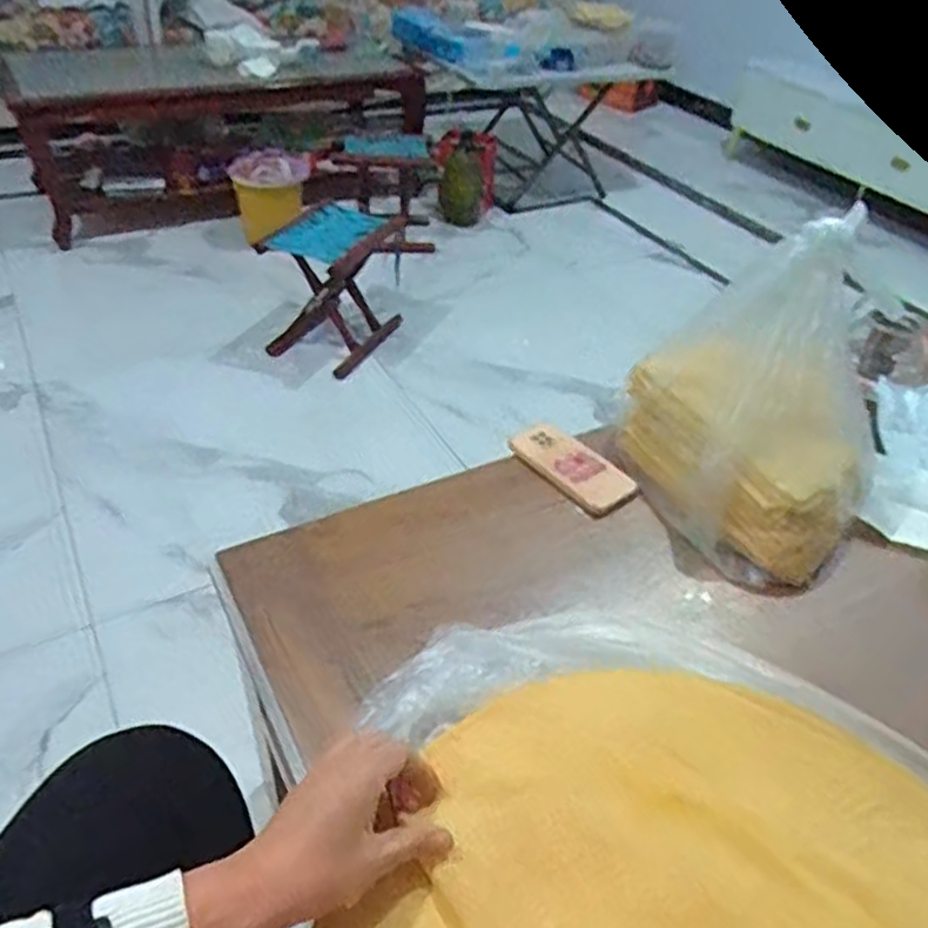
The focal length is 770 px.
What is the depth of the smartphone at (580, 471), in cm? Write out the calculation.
Edge pixels: (524, 430), (620, 505)
Actual size parallel to the image plane ≈ 15.2 cm
Size in pixels = √((620 − 524)² + (505 − 430)²) = 122 px
Depth = focal length × actual size / size in pixels = 770 × 15.2 / 122 = 95.9 cm
